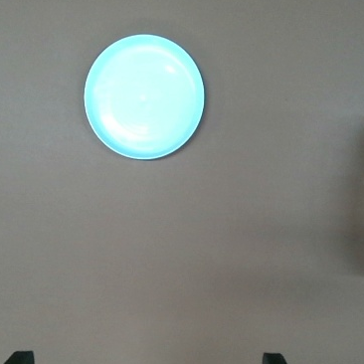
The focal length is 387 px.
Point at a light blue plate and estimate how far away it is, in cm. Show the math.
Pixel: (145, 95)
Opposite edges: (144, 35), (144, 159)
Size in the image = 159 − 35 = 124 px
Real size ≈ 18.5 cm
Depth = focal length × real size / size in the image = 387 × 18.5 / 124 = 57.7 cm
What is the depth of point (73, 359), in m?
0.679
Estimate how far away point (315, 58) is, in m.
0.587
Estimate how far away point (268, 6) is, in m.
0.578
